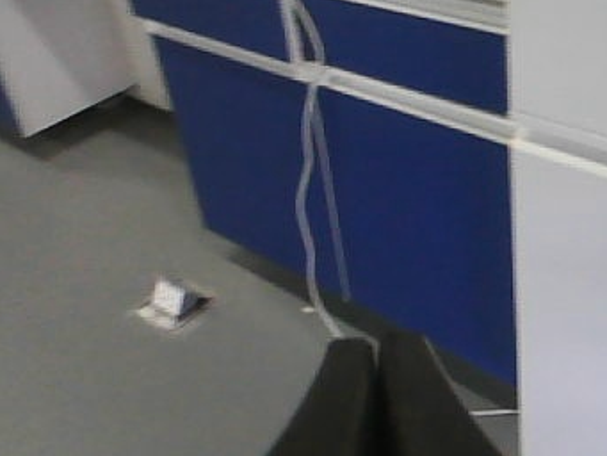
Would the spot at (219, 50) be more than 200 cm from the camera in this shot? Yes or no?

No

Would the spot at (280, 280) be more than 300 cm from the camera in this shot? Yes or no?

No

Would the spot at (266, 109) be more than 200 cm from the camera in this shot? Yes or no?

No

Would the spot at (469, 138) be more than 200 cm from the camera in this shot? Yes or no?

No

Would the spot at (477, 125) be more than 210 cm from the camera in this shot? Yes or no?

No

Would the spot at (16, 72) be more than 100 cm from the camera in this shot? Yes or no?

Yes

